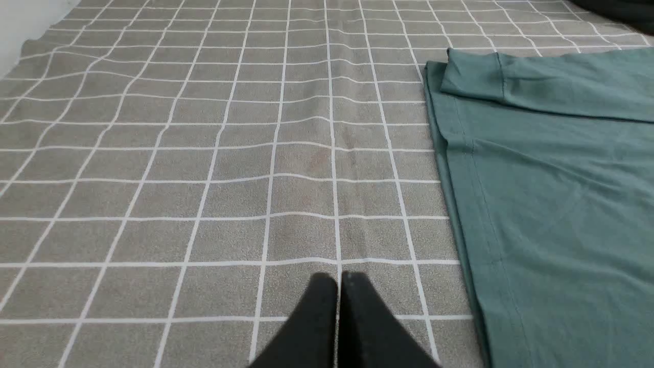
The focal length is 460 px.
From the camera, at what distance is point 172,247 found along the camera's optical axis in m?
0.29

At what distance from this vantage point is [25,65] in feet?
1.53

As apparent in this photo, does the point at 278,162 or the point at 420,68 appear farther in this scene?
the point at 420,68

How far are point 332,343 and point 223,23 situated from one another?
53.6 centimetres

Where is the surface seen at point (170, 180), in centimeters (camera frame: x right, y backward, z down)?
(-11.7, -34.1, -0.7)

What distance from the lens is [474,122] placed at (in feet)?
1.30

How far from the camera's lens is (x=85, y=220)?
30.8 centimetres

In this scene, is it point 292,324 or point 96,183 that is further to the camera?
point 96,183

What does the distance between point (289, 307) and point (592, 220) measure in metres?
0.21

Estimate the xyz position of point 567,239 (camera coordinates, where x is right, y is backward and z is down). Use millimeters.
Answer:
(153, -299, 32)

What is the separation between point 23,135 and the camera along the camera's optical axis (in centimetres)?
37.8

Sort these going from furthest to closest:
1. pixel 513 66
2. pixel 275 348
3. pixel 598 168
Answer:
pixel 513 66 > pixel 598 168 > pixel 275 348

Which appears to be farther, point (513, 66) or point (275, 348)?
point (513, 66)

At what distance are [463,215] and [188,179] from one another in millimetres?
198

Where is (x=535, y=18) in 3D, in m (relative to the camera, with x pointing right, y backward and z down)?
(0.250, -0.565, -0.208)

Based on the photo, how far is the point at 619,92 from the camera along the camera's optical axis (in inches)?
16.81

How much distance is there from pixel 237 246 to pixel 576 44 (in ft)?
1.45

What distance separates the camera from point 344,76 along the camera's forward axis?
0.46 metres

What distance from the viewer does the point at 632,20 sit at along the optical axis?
0.57 meters

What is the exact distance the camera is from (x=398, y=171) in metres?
0.35

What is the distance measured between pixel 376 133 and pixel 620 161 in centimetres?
19.0

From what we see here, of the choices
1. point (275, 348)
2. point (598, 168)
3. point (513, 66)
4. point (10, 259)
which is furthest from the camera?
point (513, 66)

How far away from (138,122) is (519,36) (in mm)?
419
